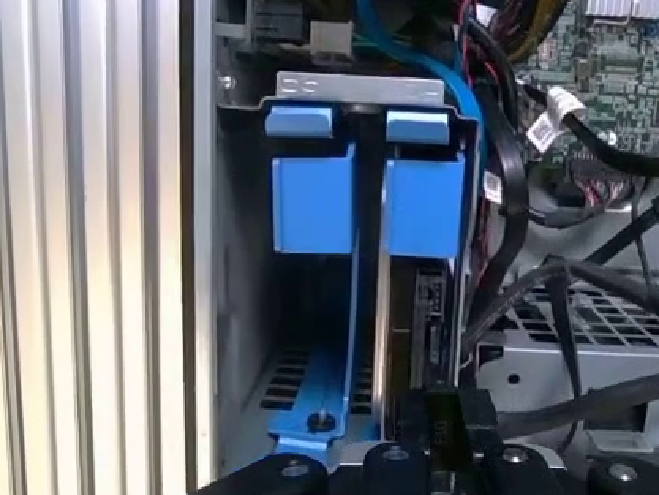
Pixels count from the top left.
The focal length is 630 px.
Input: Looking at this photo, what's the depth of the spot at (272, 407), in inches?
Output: 9.1 in or so.
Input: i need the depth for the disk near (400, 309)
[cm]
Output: Around 17.8 cm.
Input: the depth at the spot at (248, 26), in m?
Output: Somewhere near 0.170 m.
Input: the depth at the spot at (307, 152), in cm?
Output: Somewhere near 16.9 cm.
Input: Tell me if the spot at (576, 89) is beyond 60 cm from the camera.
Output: No.
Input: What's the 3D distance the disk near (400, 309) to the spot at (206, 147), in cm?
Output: I'd say 6.9 cm.
